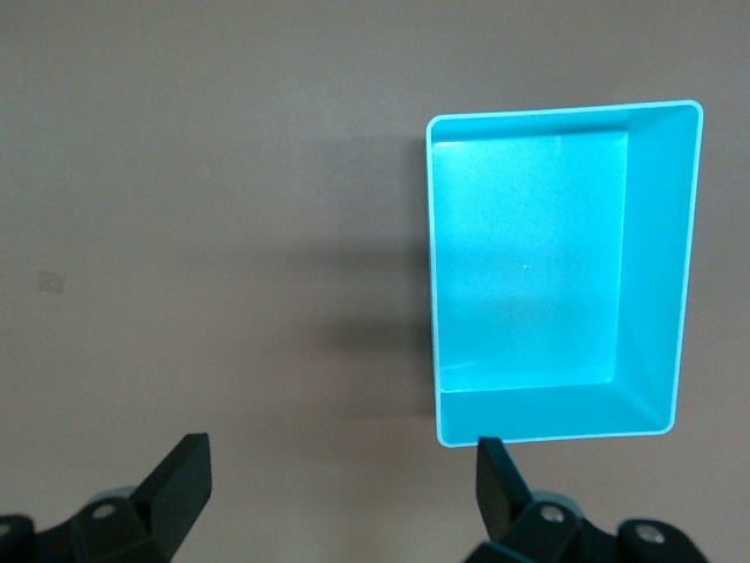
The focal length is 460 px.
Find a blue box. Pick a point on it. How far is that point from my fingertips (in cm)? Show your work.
Where the fingertips would meet: at (348, 448), depth ≈ 16.4 cm
Blue box: at (560, 208), depth ≈ 50.7 cm
Ahead = object depth - fingertip depth = 50.7 - 16.4 = 34.3 cm
Right of the fingertips ≈ 21.6 cm
Down from the fingertips ≈ -14.4 cm
Total distance = sqrt(ahead^2 + right^2 + down^2) = sqrt(34.3^2 + 21.6^2 + (-14.4)^2) = 43.0 cm
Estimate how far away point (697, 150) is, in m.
0.395
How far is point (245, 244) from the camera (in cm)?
51.3
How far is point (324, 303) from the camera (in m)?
0.528
